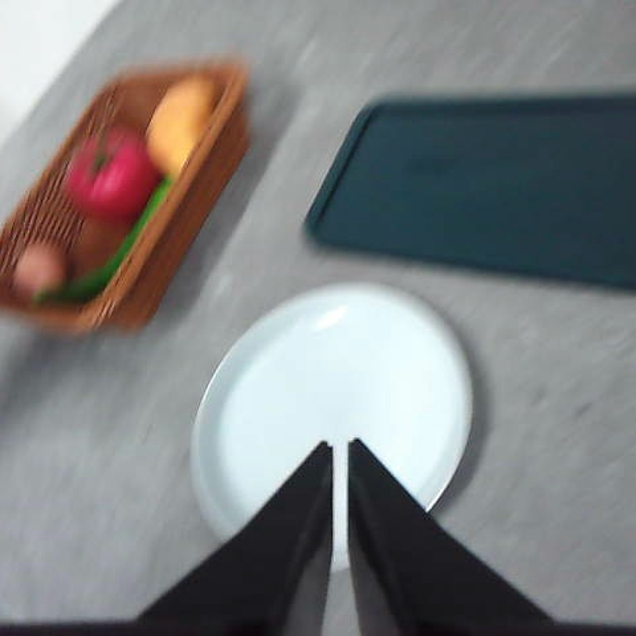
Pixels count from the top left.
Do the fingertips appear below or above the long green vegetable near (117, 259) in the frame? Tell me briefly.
The fingertips appear below the long green vegetable near (117, 259) in the frame.

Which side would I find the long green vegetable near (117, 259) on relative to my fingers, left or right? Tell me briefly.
Confirmed: left.

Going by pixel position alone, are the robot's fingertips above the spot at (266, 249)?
No.

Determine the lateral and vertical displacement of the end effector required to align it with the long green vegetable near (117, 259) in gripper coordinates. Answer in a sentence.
You'd move 18.5cm left and 6.5cm down.

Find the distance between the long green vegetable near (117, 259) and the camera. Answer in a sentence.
It's 50.2cm away.

